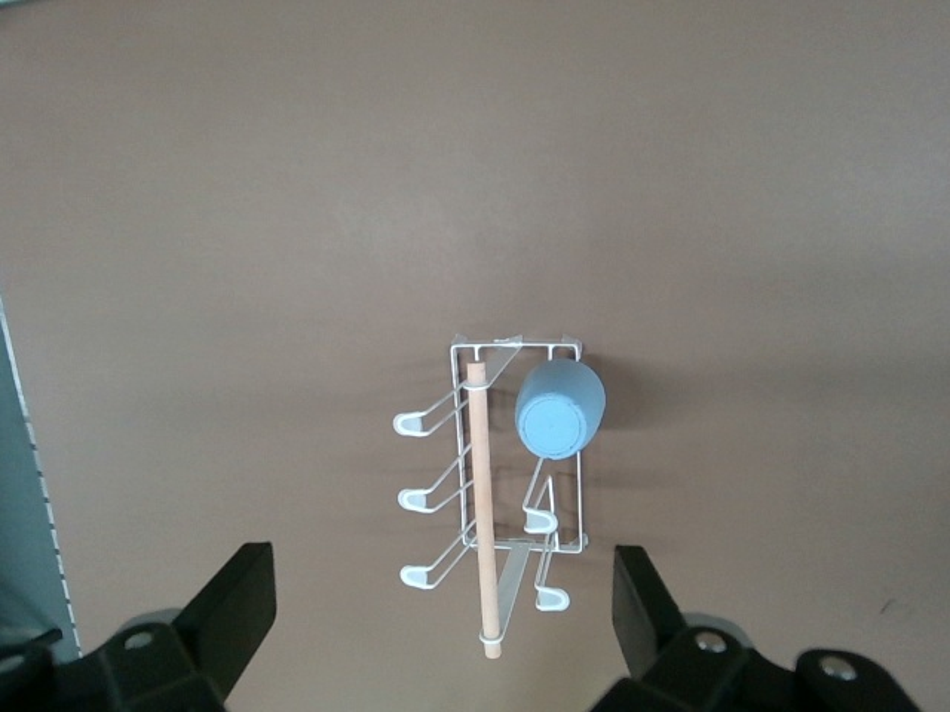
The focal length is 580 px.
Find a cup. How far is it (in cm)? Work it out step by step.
Location: (560, 410)
Edge pixels: (516, 398), (601, 419)
Size in pixels = sqrt((601 - 516)^2 + (419 - 398)^2) = 88 px
True size ≈ 7.0 cm
Distance from the camera = focal length * true size / size in pixels = 580 * 7.0 / 88 = 46.1 cm
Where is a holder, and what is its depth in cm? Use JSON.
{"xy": [481, 505], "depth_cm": 44.9}
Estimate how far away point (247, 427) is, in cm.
69.5
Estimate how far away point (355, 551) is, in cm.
69.5
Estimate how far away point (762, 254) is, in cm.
52.8
